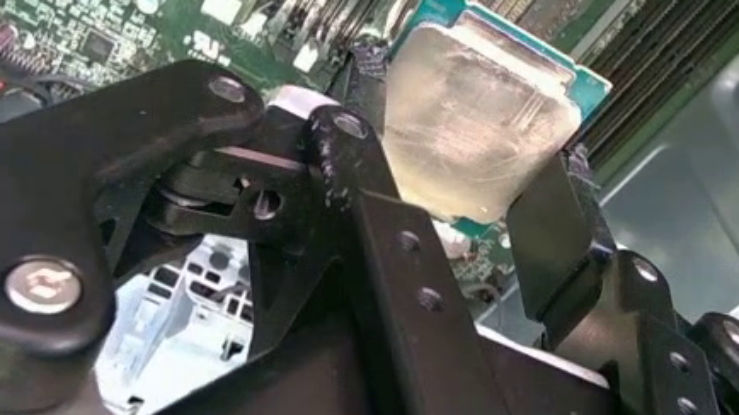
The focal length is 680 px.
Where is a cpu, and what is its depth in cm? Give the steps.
Position in the image: (474, 109)
Opposite edges: (386, 66), (543, 162)
Size in pixels = √((543 - 386)² + (162 - 66)²) = 184 px
True size ≈ 4.1 cm
Distance from the camera = focal length · true size / size in pixels = 680 · 4.1 / 184 = 15.2 cm
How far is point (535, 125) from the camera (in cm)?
14.5
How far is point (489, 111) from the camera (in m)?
0.144
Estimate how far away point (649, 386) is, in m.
0.086
